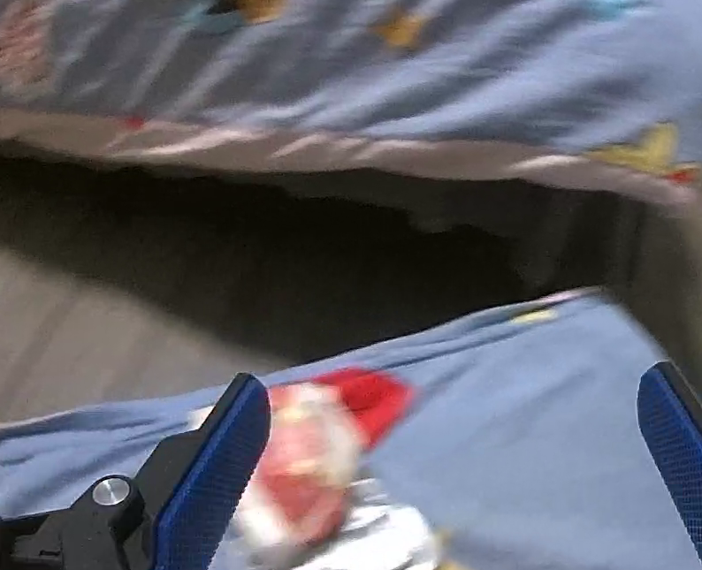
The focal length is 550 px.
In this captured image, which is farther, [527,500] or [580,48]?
[580,48]

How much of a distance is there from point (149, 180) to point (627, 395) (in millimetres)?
806

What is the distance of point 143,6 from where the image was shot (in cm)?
51.2

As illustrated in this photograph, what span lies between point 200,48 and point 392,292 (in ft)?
1.265

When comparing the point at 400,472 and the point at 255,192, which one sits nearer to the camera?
the point at 400,472

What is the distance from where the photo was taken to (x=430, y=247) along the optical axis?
0.768 m

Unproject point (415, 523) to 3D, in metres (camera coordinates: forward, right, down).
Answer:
(0.275, 0.030, 0.130)

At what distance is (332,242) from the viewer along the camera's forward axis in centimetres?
77.5

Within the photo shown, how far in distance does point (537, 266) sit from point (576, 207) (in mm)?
76

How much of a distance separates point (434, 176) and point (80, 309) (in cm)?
52.8

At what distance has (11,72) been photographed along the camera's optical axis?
0.602m

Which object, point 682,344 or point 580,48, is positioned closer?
point 580,48

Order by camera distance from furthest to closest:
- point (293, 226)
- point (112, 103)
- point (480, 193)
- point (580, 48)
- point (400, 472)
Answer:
point (293, 226), point (112, 103), point (480, 193), point (580, 48), point (400, 472)

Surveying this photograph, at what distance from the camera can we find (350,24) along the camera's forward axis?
1.477 feet

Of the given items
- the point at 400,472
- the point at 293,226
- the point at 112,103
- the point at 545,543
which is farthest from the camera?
the point at 293,226

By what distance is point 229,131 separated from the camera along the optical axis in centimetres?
52.3

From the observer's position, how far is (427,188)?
540 mm

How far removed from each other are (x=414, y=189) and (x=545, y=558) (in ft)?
1.259

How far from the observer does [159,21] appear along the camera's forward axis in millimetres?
513

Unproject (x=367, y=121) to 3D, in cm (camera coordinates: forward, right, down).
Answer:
(45.3, 1.2, -13.9)

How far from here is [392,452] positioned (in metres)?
0.312

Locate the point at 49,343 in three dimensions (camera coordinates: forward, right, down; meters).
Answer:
(0.651, -0.409, 0.085)
